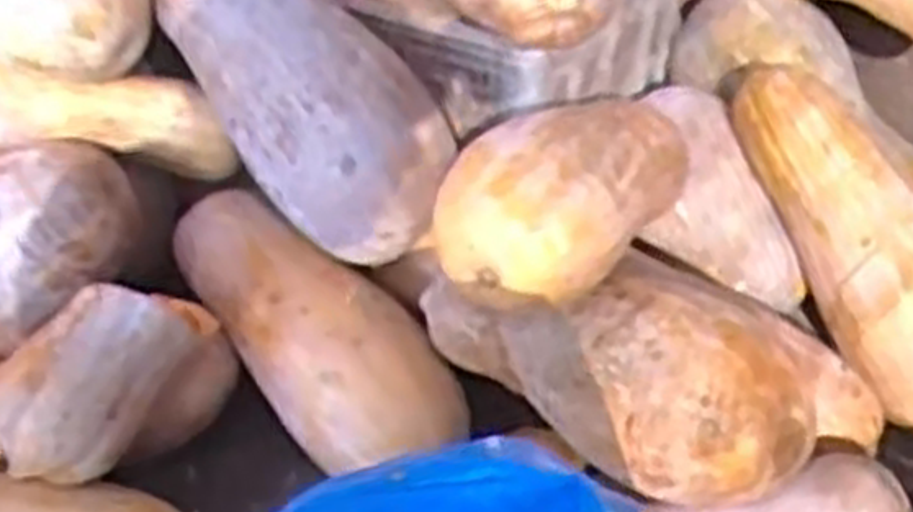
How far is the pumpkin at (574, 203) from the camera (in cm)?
97.3
